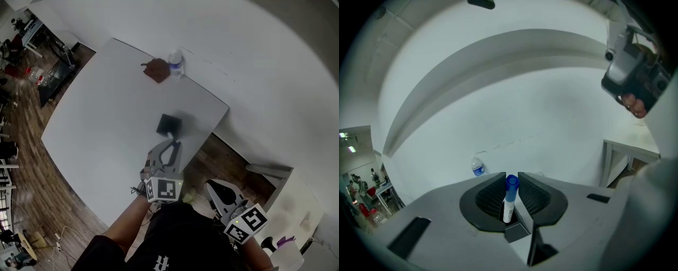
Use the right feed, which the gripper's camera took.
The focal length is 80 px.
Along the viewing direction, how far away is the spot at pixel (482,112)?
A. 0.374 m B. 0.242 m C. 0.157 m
A
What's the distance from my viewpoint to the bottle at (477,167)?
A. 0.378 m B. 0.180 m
A
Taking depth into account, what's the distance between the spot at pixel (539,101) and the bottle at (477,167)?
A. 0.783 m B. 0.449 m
B
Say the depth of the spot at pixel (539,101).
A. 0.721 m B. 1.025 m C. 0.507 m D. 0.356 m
D
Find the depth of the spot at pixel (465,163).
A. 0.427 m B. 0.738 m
A
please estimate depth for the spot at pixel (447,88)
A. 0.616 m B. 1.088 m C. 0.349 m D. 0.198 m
C
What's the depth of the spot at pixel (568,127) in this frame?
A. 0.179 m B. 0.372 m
B
